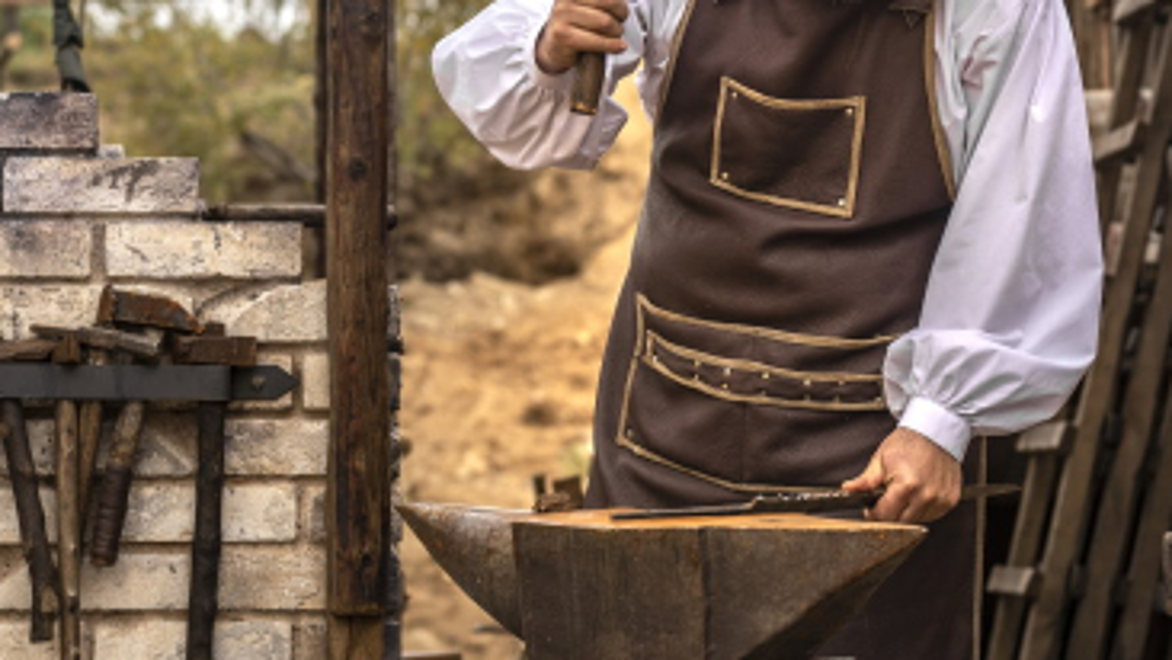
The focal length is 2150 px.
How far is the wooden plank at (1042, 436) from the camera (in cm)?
573.8
